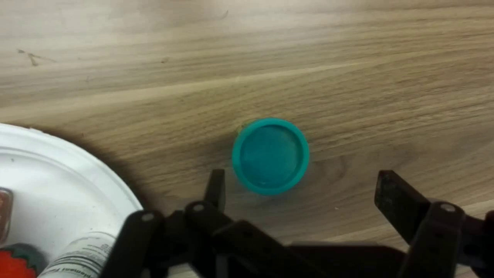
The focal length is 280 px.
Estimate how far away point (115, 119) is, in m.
0.214
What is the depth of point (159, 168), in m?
0.226
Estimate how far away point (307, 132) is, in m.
0.239
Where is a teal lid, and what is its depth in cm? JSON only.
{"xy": [270, 156], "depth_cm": 18.7}
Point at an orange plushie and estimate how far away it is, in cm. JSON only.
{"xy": [15, 266], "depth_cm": 19.6}
